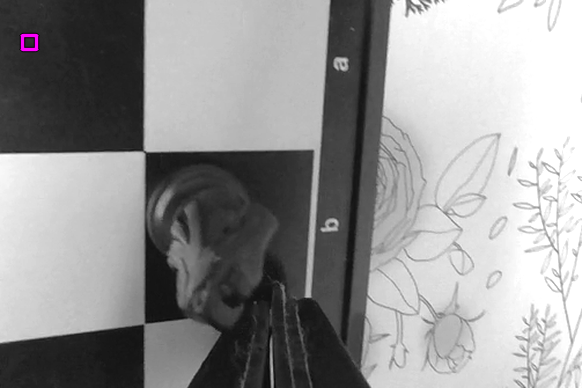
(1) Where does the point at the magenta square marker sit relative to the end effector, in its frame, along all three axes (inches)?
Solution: Left 1.5 inches, then up 2.1 inches, then forward 0.1 inches.
